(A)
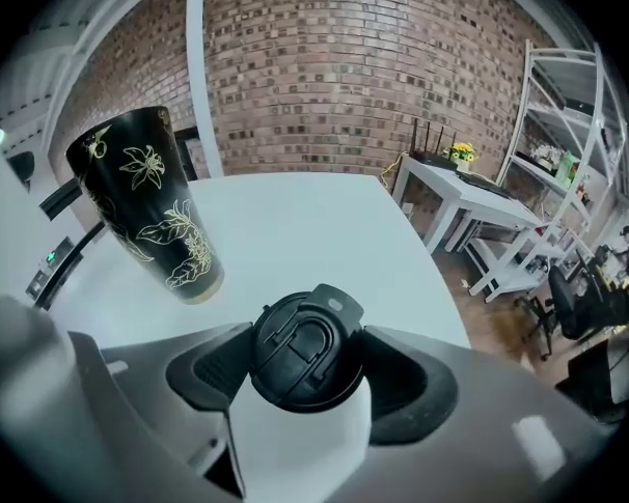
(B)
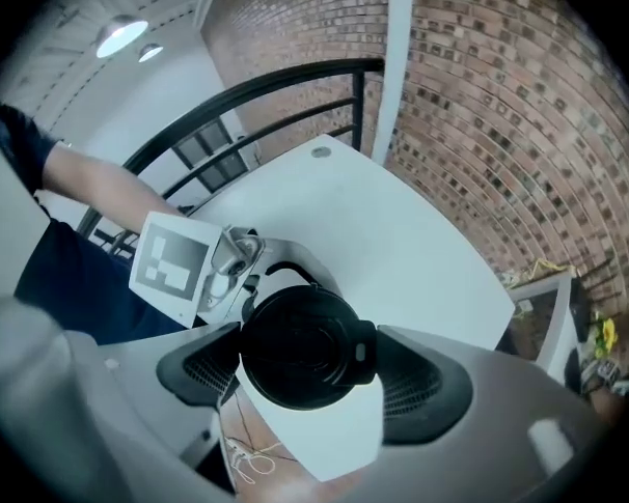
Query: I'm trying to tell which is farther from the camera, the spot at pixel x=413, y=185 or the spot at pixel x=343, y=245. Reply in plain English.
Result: Of the pair the spot at pixel x=413, y=185 and the spot at pixel x=343, y=245, the one farther out is the spot at pixel x=413, y=185.
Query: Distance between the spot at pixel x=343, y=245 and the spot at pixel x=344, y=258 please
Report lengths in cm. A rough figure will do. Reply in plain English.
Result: distance from the spot at pixel x=343, y=245 to the spot at pixel x=344, y=258 is roughly 3 centimeters
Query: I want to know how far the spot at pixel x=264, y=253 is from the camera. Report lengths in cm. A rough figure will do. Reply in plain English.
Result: In camera coordinates, the spot at pixel x=264, y=253 has a depth of 16 centimeters.
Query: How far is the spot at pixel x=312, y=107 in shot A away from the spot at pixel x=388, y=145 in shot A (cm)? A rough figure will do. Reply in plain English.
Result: The spot at pixel x=312, y=107 in shot A and the spot at pixel x=388, y=145 in shot A are 54 centimeters apart.
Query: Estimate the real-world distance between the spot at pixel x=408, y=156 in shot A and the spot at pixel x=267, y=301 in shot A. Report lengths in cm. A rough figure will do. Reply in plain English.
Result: The distance from the spot at pixel x=408, y=156 in shot A to the spot at pixel x=267, y=301 in shot A is 112 centimeters.
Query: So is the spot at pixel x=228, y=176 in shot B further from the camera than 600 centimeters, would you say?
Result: Nope.
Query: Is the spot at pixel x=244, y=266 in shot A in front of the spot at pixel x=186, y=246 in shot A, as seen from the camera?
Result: Nope.
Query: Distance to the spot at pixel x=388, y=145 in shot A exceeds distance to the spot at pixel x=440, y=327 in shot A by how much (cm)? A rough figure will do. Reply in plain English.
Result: Subtracting the depth of the spot at pixel x=440, y=327 in shot A from that of the spot at pixel x=388, y=145 in shot A gives 72 centimeters.
